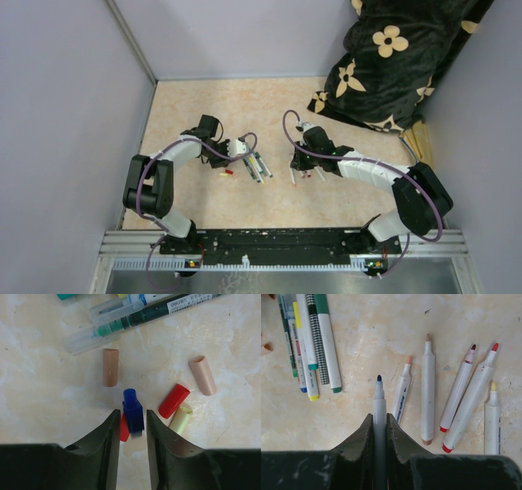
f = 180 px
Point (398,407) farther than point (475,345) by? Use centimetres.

3.0 cm

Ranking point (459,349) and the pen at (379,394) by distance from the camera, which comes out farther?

point (459,349)

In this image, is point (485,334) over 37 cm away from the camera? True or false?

false

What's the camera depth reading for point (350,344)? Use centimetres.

20.4 cm

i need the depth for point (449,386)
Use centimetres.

17.7 cm

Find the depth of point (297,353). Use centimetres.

22.0 cm

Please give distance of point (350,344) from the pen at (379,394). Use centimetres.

11.0 cm

